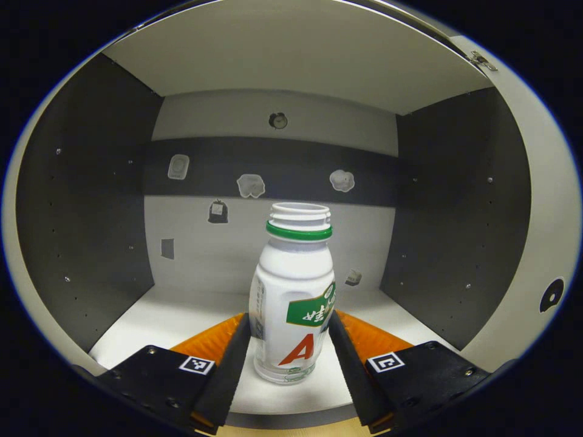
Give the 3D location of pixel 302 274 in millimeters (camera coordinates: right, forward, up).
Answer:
(5, 92, -31)

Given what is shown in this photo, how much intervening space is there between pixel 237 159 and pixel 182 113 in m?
0.16

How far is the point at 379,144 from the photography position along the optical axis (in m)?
0.33

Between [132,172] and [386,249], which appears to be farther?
[386,249]

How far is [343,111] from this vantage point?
308mm

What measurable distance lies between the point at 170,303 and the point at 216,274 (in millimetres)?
117

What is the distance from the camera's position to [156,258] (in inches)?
12.32

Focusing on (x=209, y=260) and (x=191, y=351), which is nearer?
(x=191, y=351)

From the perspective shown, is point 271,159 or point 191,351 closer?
point 191,351

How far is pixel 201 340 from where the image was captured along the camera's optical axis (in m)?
0.08

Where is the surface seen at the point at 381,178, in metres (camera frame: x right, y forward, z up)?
(0.177, 0.346, 0.091)

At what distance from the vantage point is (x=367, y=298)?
0.36 metres

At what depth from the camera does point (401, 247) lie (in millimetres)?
338

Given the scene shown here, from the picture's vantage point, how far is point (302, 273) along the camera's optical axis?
92 millimetres

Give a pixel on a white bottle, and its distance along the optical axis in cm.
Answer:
[292,297], 9.1 cm

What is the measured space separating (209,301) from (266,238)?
18.0 cm

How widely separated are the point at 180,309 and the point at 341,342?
300 millimetres

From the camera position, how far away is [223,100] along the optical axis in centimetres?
27.3
